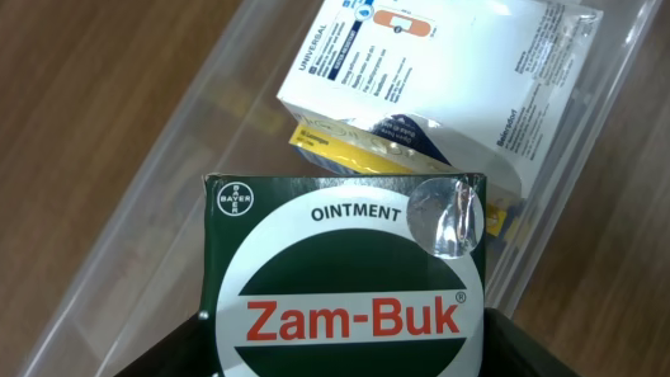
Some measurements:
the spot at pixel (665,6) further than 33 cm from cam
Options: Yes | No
No

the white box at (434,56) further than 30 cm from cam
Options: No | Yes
No

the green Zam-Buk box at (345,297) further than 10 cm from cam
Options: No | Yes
No

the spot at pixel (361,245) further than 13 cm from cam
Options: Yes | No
No

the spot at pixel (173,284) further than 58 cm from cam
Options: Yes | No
No

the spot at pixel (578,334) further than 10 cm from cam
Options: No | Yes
Yes

